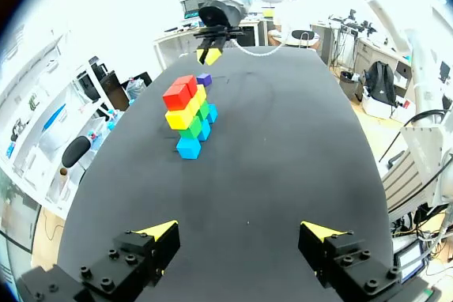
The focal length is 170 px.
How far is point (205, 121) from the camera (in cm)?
30.5
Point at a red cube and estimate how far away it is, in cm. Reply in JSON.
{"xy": [177, 96], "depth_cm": 21.7}
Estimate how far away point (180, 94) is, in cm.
21.9
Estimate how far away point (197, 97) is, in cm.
26.6
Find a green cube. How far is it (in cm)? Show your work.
Pixel: (193, 131)
Endpoints: (184, 137), (201, 122)
Apparent span = sqrt((201 - 184)^2 + (137 - 122)^2) = 23 px
Actual span: about 3.9 cm
Depth = focal length * actual span / apparent span = 170 * 3.9 / 23 = 28.8 cm
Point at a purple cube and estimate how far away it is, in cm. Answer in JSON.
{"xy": [205, 78], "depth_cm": 42.9}
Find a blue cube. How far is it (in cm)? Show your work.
Pixel: (187, 147)
Endpoints: (176, 148), (200, 148)
Apparent span = 200 - 176 = 24 px
Actual span: about 4.2 cm
Depth = focal length * actual span / apparent span = 170 * 4.2 / 24 = 29.8 cm
